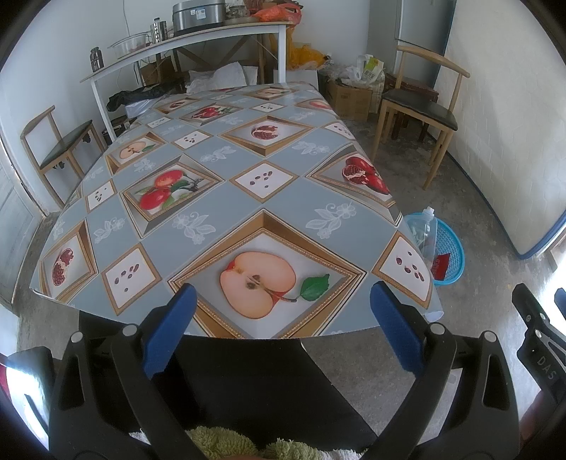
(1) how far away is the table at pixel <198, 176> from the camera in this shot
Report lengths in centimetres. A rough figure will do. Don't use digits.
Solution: Twenty-nine centimetres
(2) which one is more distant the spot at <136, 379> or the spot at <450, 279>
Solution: The spot at <450, 279>
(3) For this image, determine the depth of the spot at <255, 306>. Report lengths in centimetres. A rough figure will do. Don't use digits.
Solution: Eighteen centimetres
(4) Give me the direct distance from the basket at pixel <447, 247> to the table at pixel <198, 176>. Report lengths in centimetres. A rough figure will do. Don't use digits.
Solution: Seventy-three centimetres
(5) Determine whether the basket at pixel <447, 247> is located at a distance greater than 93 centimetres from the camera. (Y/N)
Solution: N
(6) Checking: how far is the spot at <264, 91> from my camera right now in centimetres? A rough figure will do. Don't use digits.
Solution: Fifty-eight centimetres
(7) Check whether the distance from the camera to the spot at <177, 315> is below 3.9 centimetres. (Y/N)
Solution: N
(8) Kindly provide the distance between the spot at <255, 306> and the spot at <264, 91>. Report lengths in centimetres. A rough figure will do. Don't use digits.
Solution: Sixty-three centimetres
